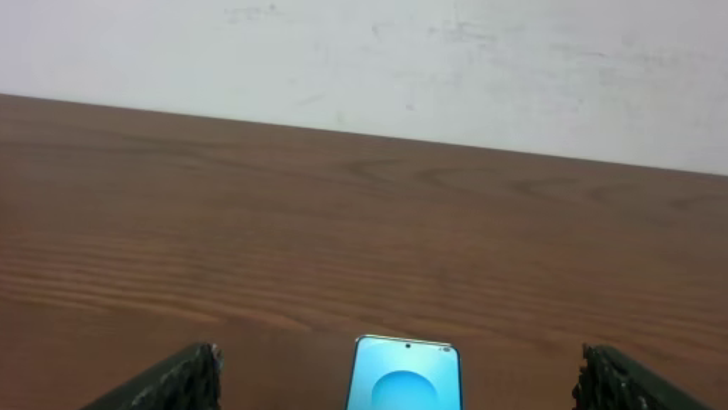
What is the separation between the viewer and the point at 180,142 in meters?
0.555

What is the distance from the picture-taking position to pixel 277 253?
1.292ft

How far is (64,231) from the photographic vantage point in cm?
39.7

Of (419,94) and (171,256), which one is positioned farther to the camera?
(419,94)

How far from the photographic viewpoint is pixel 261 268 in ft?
1.228

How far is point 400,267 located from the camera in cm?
38.9

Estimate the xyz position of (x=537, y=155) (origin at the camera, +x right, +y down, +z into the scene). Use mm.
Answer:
(237, -68, 616)

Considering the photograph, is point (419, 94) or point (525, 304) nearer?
point (525, 304)

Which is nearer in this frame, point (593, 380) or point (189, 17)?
point (593, 380)

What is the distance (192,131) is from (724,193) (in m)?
0.689

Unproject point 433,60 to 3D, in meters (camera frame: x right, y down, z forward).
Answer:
(0.087, -0.181, 0.572)

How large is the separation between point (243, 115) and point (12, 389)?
1.375 feet

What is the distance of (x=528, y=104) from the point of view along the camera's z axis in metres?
0.591

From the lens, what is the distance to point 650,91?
57.3 centimetres

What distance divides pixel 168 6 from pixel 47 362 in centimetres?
43.2

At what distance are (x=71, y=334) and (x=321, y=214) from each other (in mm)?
216

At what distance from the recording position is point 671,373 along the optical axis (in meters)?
0.310

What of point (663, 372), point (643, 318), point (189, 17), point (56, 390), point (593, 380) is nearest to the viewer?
point (593, 380)

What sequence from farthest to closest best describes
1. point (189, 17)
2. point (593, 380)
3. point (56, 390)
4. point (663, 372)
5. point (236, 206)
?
point (189, 17) → point (236, 206) → point (663, 372) → point (56, 390) → point (593, 380)

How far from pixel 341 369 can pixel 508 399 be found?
4.27 inches

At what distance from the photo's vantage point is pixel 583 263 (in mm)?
414

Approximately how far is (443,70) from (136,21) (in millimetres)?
376

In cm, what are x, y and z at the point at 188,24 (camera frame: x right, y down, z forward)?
(-21.1, -21.7, 57.2)
